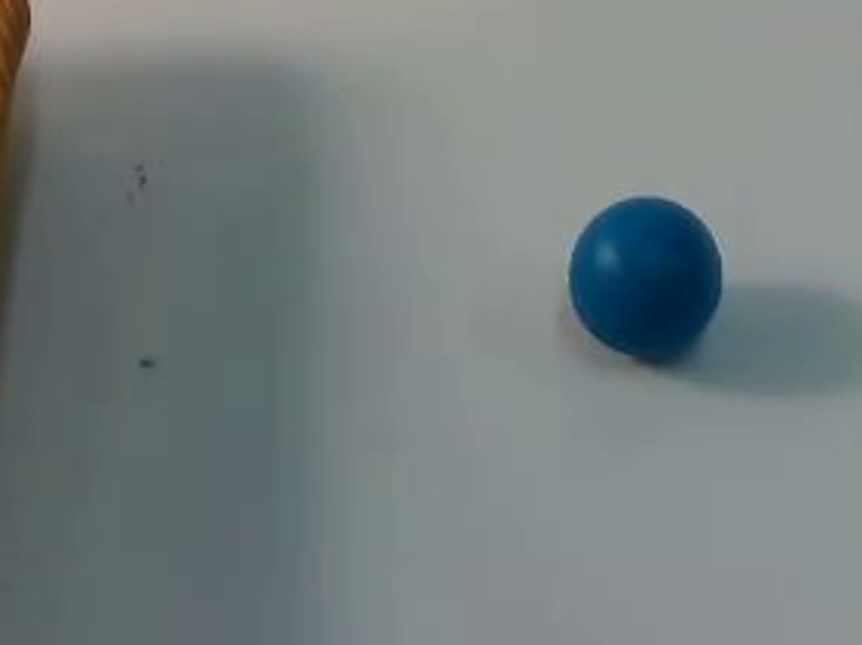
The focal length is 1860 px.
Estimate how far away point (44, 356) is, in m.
0.534
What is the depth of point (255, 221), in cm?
56.7
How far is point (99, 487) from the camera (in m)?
0.502
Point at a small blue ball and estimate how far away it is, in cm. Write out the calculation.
Position in the image: (640, 276)
Opposite edges: (609, 349), (680, 207)
Size in the image = √((680 − 609)² + (349 − 207)²) = 159 px
Actual size ≈ 4.3 cm
Depth = focal length × actual size / size in the image = 1860 × 4.3 / 159 = 50.3 cm
